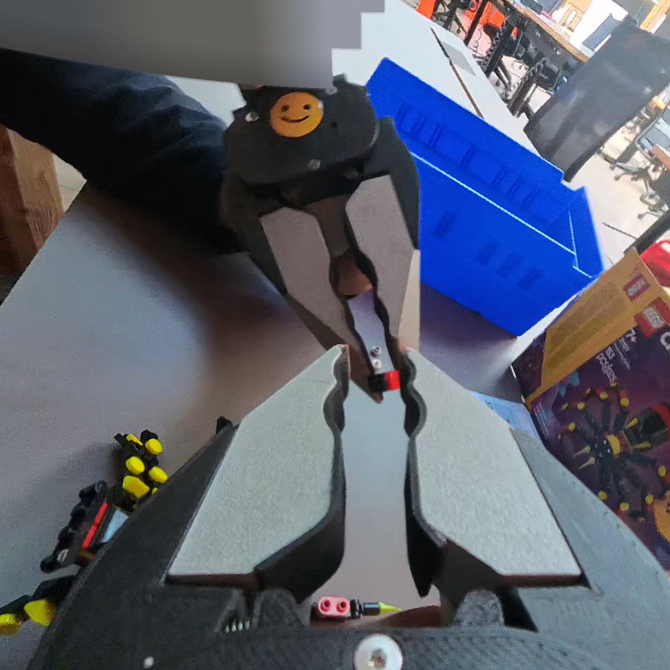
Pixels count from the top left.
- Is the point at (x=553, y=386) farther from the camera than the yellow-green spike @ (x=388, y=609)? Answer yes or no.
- Yes.
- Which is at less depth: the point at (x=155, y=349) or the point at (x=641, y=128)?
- The point at (x=155, y=349).
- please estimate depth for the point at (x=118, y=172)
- 31.9 cm.
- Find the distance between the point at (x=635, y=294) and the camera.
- 25.9 cm.
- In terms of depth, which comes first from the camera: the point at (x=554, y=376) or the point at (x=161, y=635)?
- The point at (x=161, y=635).
